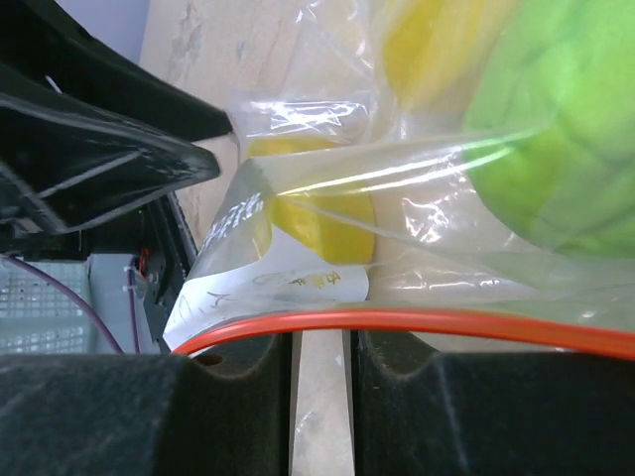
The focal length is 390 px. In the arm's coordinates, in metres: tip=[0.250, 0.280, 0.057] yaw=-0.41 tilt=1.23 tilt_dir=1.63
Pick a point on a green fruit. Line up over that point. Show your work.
Green fruit: pixel (563, 154)
Spot straight below the gripper: (321, 284)
Offset right in the image ≈ 0.077 m
Offset up in the image ≈ 0.037 m
Image right, in the arm's axes = (cos(yaw), sin(yaw)) = (cos(-0.41), sin(-0.41)) = (0.917, -0.399)
Image up, in the arm's axes = (-sin(yaw), cos(yaw)) = (0.399, 0.917)
Move = offset right × image right + offset up × image up = 0.077 × (0.917, -0.399) + 0.037 × (0.399, 0.917) = (0.085, 0.003) m
Target = tip + move = (0.250, 0.280) + (0.085, 0.003) = (0.335, 0.283) m
Length of the move = √(0.085² + 0.003²) = 0.085 m
Lined up before moving (within 0.02 m)? 0.085 ≥ 0.02, so no
